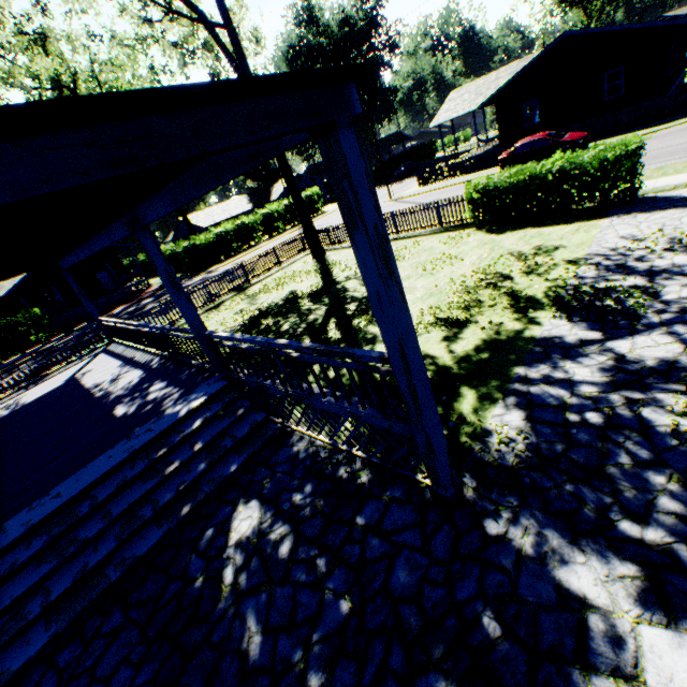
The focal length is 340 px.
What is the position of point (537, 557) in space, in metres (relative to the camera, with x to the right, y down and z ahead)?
(1.93, 2.13, 3.42)

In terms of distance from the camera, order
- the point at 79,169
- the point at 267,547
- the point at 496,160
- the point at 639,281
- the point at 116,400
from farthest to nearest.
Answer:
the point at 496,160
the point at 116,400
the point at 639,281
the point at 267,547
the point at 79,169

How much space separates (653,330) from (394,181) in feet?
159

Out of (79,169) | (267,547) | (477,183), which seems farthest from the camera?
(477,183)

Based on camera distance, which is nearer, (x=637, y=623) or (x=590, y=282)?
(x=637, y=623)

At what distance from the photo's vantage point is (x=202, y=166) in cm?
393

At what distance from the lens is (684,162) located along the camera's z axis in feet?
40.1

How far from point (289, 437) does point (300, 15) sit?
8336cm

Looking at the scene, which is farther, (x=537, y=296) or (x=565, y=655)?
(x=537, y=296)

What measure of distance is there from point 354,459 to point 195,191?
4.33 m

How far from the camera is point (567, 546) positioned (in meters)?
3.42

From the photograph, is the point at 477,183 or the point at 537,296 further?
the point at 477,183

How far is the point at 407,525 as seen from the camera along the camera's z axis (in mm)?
4168

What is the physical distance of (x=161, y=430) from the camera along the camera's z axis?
600cm

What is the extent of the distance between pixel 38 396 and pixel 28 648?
9272mm

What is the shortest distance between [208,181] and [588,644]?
18.8 feet

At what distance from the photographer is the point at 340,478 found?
203 inches

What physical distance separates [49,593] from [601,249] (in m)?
12.6

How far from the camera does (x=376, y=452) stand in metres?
4.98

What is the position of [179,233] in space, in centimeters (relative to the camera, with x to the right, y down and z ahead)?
(-2603, -1750, 5462)

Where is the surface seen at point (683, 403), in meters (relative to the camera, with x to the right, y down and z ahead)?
(4.26, 0.75, 4.31)

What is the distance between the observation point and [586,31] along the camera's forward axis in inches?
863

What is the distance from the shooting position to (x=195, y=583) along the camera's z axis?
446 cm
